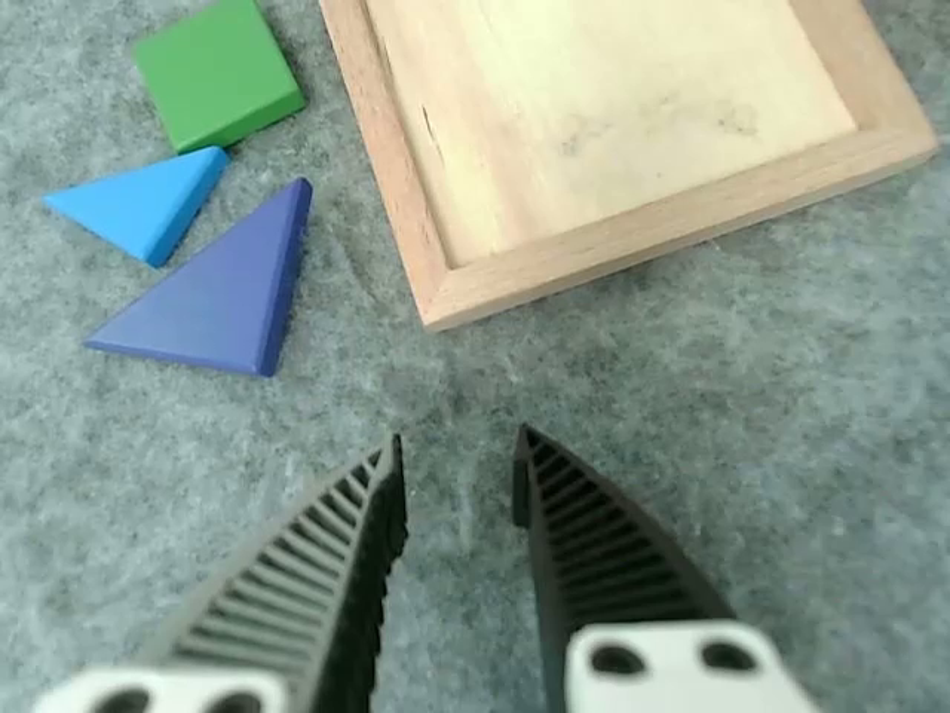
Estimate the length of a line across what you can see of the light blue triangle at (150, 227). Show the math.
Real span ≈ 2.4 cm
Edges: (133, 169), (161, 265)
Span in the image = √((161 − 133)² + (265 − 169)²) = 100 px
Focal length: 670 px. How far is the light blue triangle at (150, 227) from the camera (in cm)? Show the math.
Depth = focal length × real span ÷ span in the image = 670 × 2.4 ÷ 100 = 16.1 cm
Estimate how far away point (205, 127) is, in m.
0.158
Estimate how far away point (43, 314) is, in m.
0.163
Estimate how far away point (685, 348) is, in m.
0.140
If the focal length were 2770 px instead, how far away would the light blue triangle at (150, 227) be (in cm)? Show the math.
Depth = focal length × real span ÷ span in the image = 2770 × 2.4 ÷ 100 = 66.5 cm
